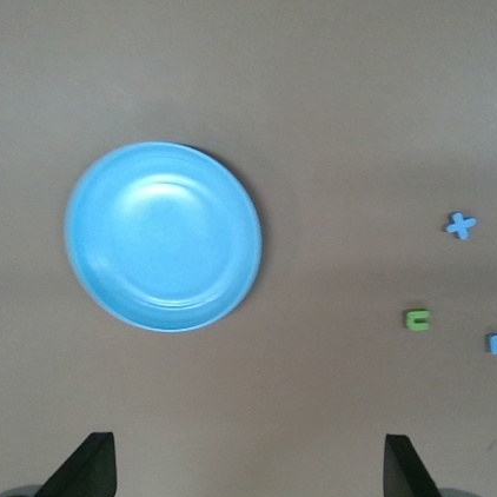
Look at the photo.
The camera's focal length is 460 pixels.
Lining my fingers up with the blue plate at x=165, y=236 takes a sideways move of 11.1 cm to the left.
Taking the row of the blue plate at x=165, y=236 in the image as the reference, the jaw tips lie below it.
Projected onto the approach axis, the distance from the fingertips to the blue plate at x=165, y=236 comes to 33.5 cm.
